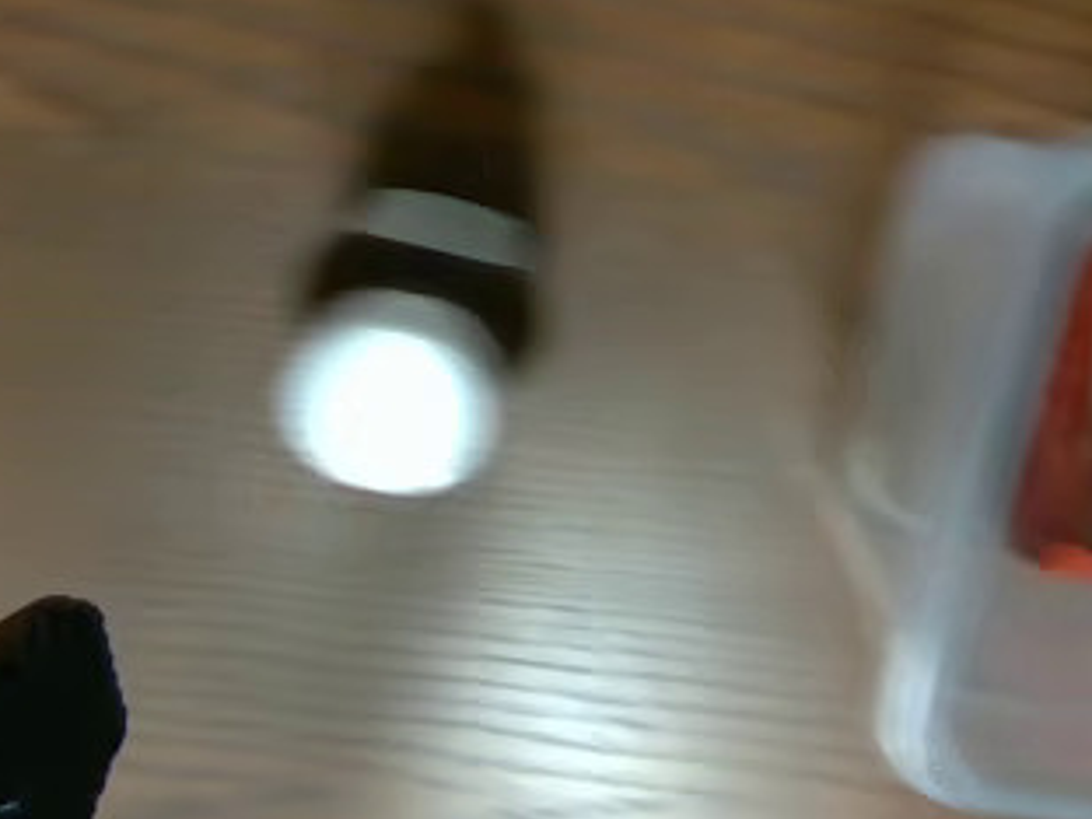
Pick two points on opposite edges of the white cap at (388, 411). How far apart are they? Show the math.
Real size ≈ 3.2 cm
Opposite edges: (388, 292), (388, 491)
Apparent size = 491 - 292 = 199 px
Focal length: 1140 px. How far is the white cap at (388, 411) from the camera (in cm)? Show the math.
Depth = focal length × real size / apparent size = 1140 × 3.2 / 199 = 18.3 cm
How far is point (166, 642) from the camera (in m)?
0.309
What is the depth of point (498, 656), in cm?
31.5
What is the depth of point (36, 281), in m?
0.287
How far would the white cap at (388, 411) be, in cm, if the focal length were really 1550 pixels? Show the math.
Depth = focal length × real size / apparent size = 1550 × 3.2 / 199 = 24.9 cm
